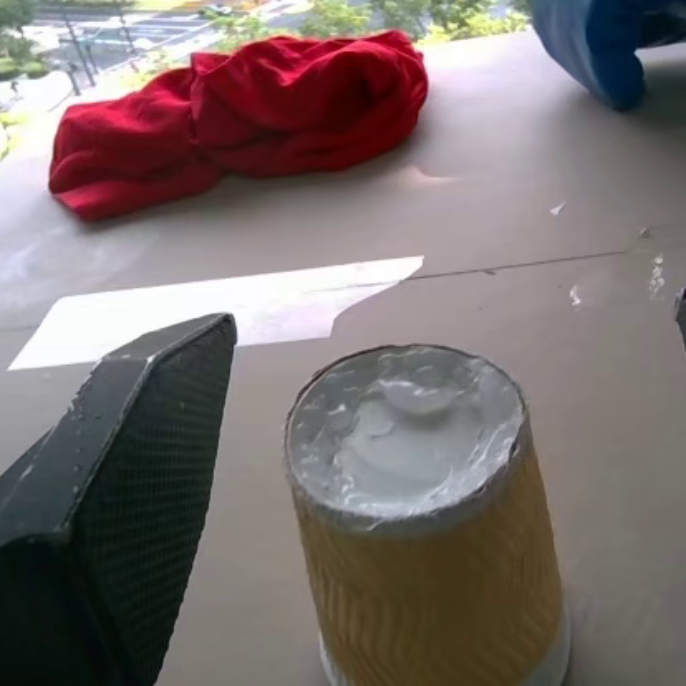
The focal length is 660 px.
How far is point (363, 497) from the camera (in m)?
0.126
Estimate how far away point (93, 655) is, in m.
0.061
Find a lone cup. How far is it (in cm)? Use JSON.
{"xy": [421, 524], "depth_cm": 11.9}
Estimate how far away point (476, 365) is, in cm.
14.4
